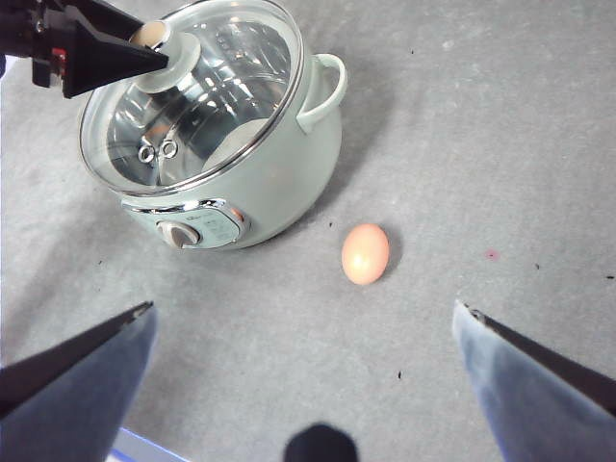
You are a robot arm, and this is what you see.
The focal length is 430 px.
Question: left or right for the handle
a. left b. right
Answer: b

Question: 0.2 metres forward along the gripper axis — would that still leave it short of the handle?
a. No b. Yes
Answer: b

